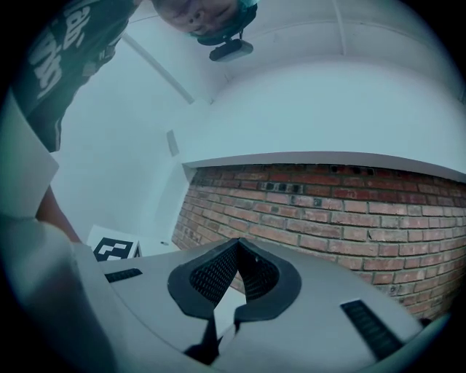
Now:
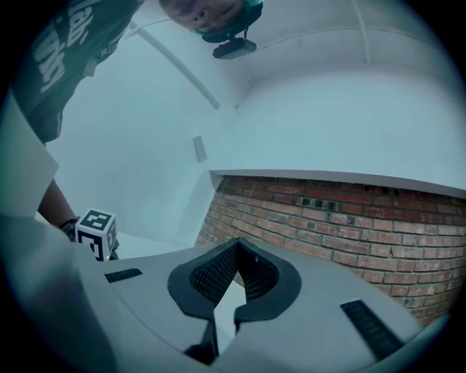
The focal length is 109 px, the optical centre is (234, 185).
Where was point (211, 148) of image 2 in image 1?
[184, 142]
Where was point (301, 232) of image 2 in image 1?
[266, 217]
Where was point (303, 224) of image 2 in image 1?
[268, 208]
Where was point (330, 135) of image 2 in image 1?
[292, 118]
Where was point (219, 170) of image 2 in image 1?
[192, 162]
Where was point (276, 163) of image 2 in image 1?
[238, 150]
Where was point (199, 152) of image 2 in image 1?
[172, 146]
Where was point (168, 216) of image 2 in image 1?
[143, 210]
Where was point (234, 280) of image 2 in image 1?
hidden
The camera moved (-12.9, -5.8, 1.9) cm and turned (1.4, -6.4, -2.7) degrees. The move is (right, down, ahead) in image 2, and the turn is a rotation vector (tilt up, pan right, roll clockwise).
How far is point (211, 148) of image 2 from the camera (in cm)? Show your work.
Match in image 1: (184, 142)
Lens distortion: too large to triangulate
Depth ≈ 95.8 cm
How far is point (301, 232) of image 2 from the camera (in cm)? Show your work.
Match in image 1: (266, 217)
Lens distortion: too large to triangulate
Depth ≈ 46.7 cm
